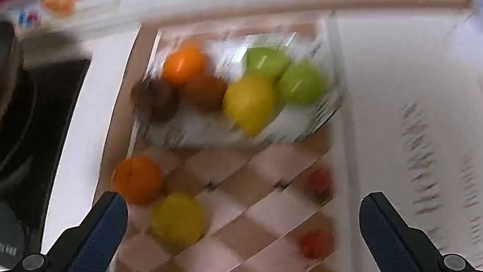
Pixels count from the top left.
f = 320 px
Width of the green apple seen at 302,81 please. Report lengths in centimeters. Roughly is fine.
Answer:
5 centimeters.
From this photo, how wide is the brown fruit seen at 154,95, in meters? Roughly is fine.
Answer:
0.06 meters.
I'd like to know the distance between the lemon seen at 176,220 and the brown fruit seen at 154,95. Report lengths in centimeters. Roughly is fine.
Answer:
15 centimeters.
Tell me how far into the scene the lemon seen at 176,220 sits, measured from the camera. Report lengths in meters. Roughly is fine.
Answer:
0.32 meters.
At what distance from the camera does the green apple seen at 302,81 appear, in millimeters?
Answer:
363 millimeters.
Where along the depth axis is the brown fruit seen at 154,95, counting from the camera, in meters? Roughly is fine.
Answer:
0.38 meters.
